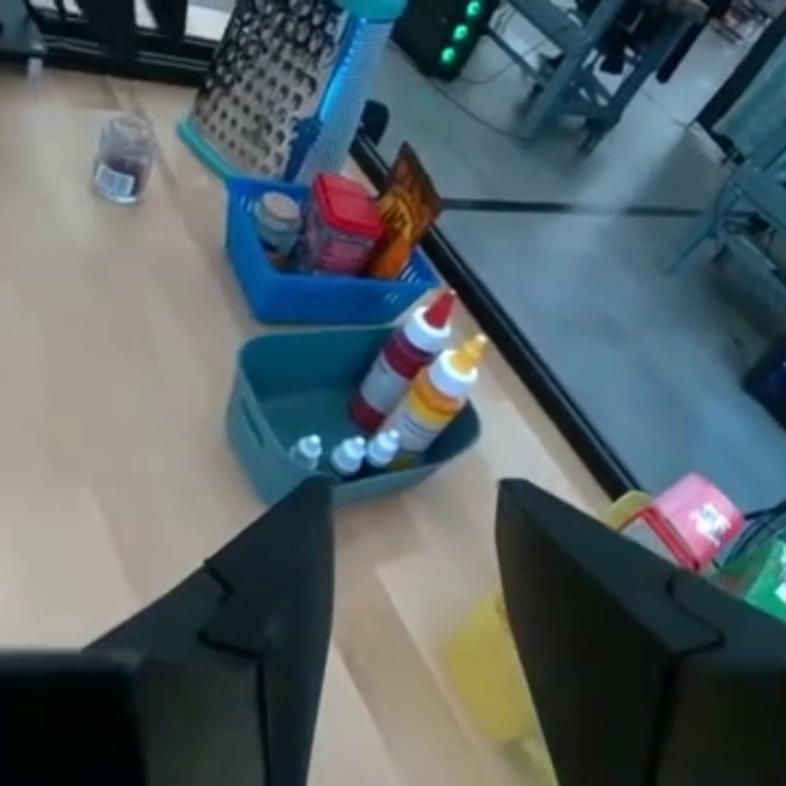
Turning the image 90 degrees clockwise, in which half would the jar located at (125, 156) land, top or bottom?
top

Looking at this photo directly, which side of the picture is the jar on, left or right?
left

